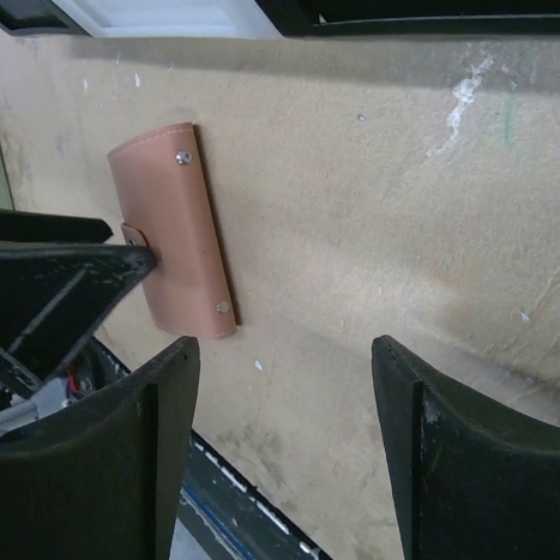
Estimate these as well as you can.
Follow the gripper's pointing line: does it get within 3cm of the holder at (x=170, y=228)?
Nope.
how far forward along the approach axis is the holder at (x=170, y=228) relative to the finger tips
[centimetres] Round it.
Approx. 9cm.
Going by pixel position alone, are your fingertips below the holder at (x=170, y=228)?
Yep.
